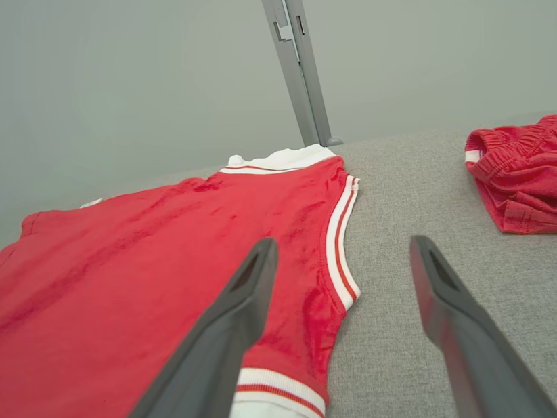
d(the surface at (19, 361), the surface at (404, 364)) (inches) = 11
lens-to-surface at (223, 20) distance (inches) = 26
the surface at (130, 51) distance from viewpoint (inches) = 29
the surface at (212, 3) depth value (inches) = 26
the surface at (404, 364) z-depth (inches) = 7
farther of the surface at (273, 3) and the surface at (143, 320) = surface at (273, 3)
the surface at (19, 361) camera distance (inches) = 11
